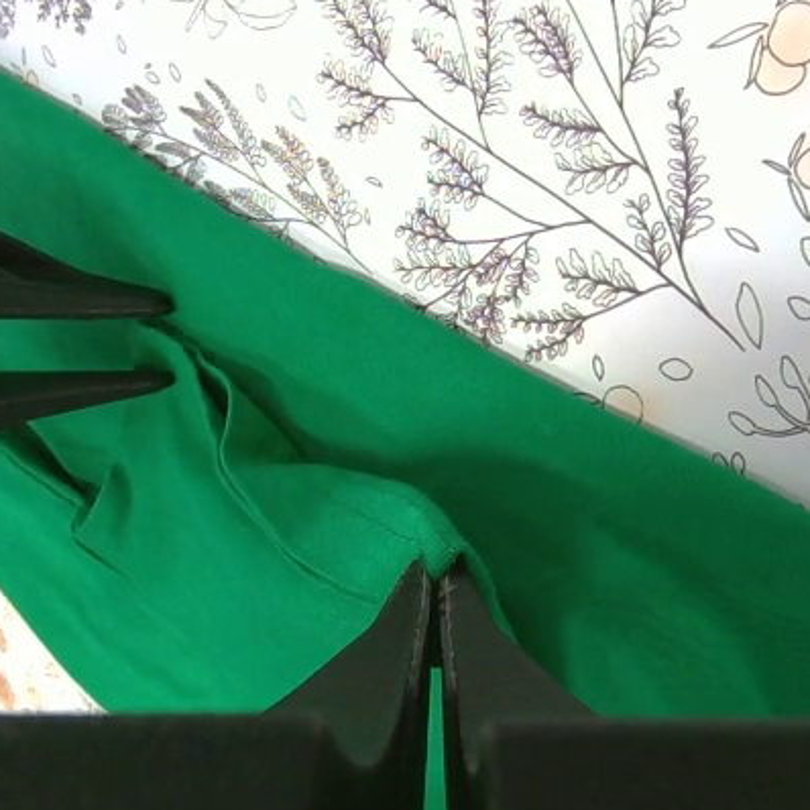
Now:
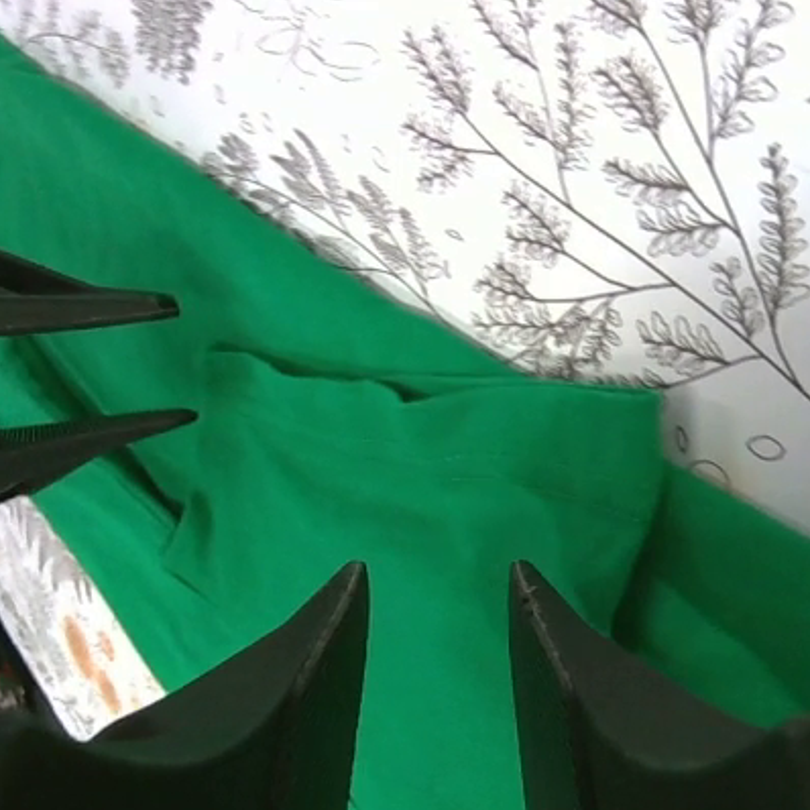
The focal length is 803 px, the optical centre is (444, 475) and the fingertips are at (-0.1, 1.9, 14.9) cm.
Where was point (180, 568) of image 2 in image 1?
[93, 544]
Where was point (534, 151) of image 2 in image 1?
[453, 97]
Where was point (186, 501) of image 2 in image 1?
[104, 476]
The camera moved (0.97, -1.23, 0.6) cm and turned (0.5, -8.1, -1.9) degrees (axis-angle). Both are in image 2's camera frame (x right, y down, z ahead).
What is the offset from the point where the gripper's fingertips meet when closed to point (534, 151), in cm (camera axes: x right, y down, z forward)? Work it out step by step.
In image 1: (453, 97)
Lens distortion: small
With the camera's turn undone = (453, 97) rotated by (-0.5, 8.1, 1.9) degrees = (580, 103)
Disparity in y = 103 - 151 = -48 px
Pixels from centre = 103 - 475 = -372 px
Depth = (focal length · move down - pixels from centre · move ahead) / disparity = (803 · (-1.23) - (-372) · 0.6) / (-48) = (-987.69 - (-223.2)) / (-48) = -764.49 / (-48) = 15.9 cm
Right of the camera = (x - centre x) · depth / focal length = (534 - 444) · 15.9 / 803 = 1.8 cm
Down from the camera = (y - centre y) · depth / focal length = (151 - 475) · 15.9 / 803 = -6.4 cm
Offset = (right, down, depth) - fingertips = (1.8, -6.4, 15.9) - (-0.1, 1.9, 14.9) = (1.9, -8.3, 1.0) cm
Would closing now pinch that exact spot? no
